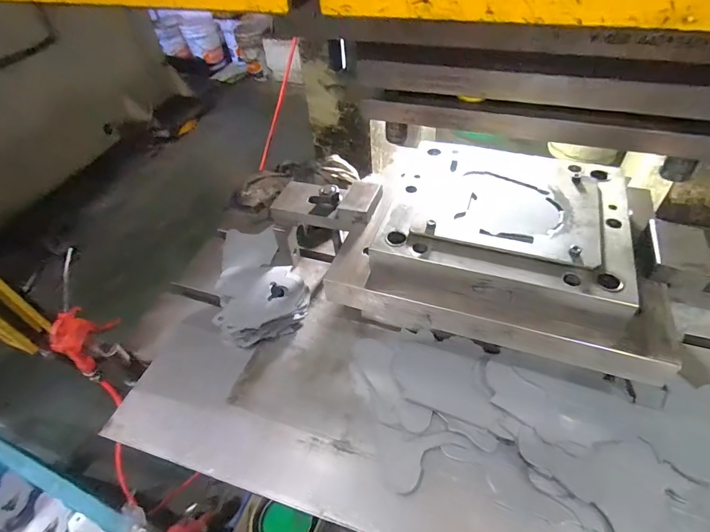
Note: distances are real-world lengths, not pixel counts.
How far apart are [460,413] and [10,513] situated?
1413mm

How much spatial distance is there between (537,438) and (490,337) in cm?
13.7

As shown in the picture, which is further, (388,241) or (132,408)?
(132,408)

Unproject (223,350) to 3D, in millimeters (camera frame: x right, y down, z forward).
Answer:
(-216, 139, 666)

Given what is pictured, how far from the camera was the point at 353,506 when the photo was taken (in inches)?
19.95

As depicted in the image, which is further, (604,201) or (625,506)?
(604,201)

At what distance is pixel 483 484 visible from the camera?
503 mm

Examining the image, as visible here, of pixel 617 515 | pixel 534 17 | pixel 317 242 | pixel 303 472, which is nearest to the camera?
pixel 534 17

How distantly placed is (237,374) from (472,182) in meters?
0.473

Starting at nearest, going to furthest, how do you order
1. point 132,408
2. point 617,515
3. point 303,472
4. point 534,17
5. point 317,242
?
point 534,17
point 617,515
point 303,472
point 132,408
point 317,242

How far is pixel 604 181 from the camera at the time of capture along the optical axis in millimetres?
596

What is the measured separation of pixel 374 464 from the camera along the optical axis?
1.728ft

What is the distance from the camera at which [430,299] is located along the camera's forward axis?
1.732ft

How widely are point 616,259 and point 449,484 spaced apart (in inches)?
13.68

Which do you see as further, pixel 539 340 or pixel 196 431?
pixel 196 431

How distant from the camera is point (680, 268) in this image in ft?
1.628

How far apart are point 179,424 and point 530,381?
1.654ft

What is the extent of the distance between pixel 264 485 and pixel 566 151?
1.489 m

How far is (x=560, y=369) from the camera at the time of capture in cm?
56.4

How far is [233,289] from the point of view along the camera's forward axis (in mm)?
714

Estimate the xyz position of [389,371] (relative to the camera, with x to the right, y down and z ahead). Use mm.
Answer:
(51, 153, 583)

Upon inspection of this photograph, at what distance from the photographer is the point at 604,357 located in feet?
1.557

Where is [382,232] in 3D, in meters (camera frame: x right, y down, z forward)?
(0.039, -0.047, 0.553)
